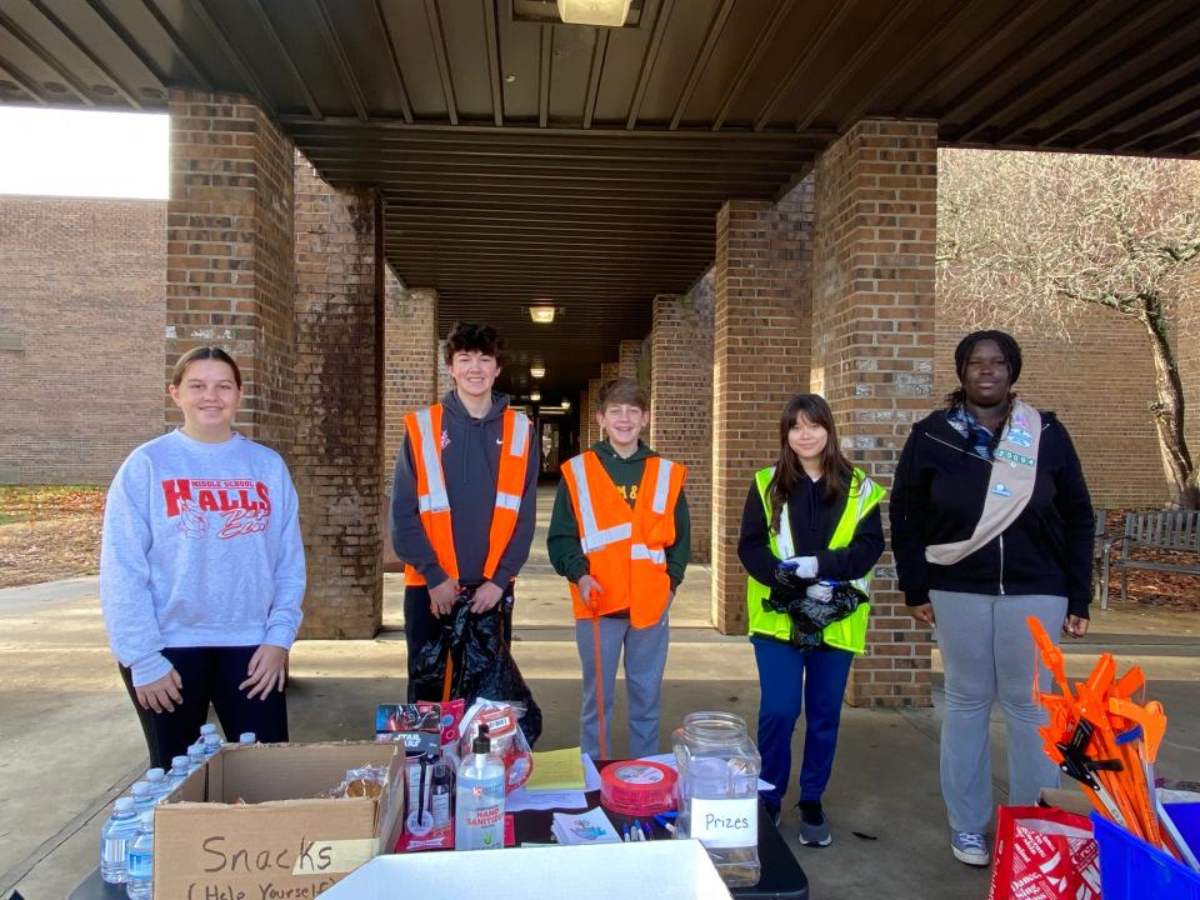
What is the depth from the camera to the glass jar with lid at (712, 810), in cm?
173.7
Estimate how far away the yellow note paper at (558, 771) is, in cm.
220.7
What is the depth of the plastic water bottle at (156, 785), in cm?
175.3
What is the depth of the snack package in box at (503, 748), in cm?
204.3
